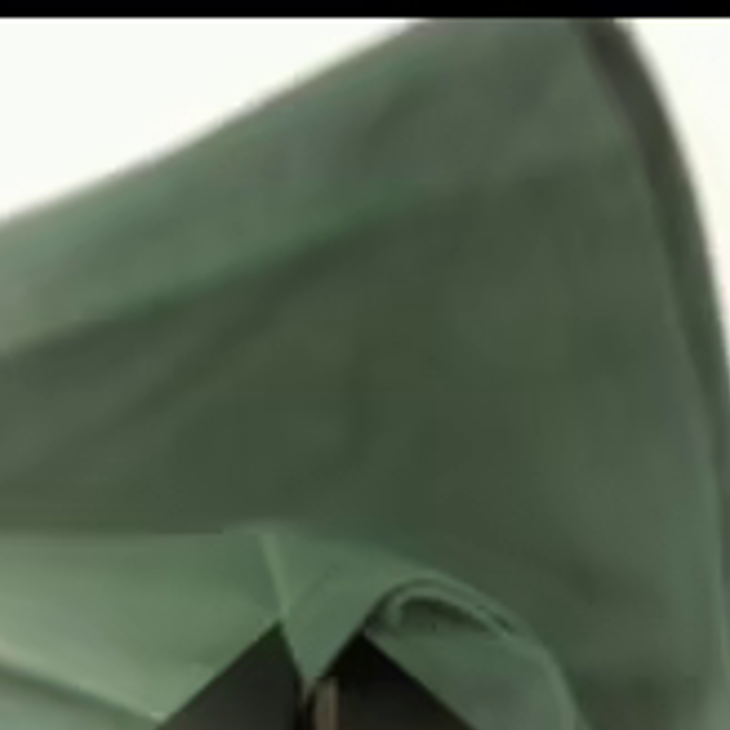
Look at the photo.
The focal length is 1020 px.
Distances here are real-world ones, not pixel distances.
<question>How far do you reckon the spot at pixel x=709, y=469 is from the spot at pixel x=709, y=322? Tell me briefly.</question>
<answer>Looks like 3 cm.</answer>
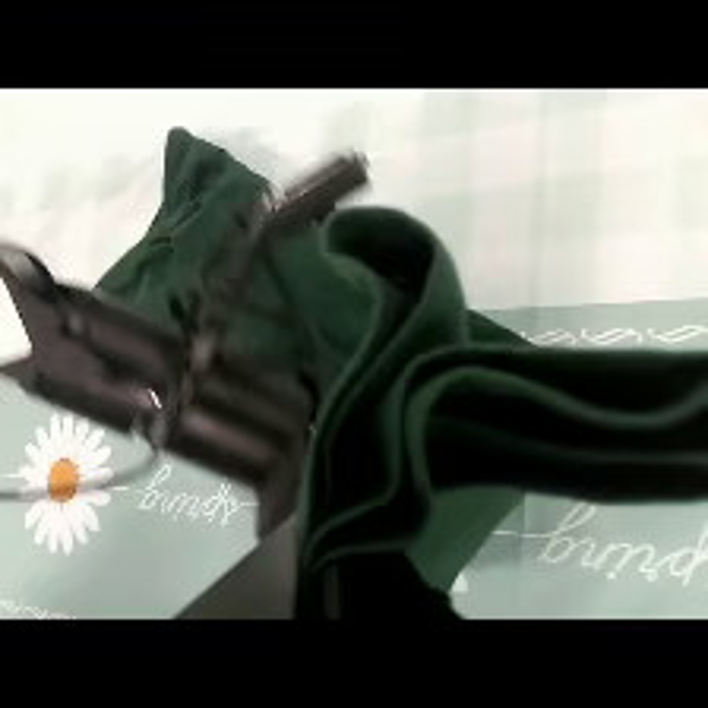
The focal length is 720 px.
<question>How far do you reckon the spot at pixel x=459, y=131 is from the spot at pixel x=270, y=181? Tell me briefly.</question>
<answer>Looks like 15 cm.</answer>
